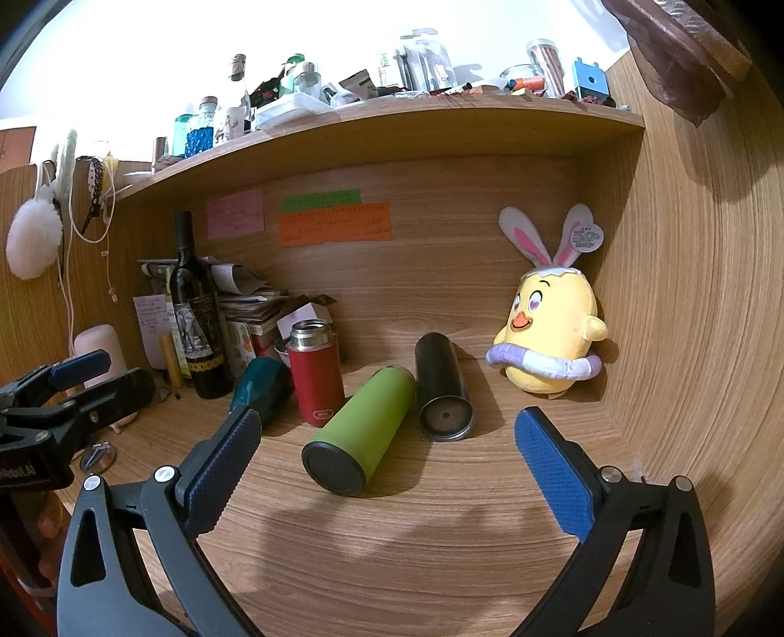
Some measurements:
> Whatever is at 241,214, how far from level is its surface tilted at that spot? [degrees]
approx. 88°
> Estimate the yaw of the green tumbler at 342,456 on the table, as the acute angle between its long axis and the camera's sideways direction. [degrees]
approx. 63°
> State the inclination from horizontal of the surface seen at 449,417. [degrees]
approx. 90°
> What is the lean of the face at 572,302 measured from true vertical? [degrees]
approx. 35°
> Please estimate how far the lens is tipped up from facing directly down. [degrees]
approx. 73°
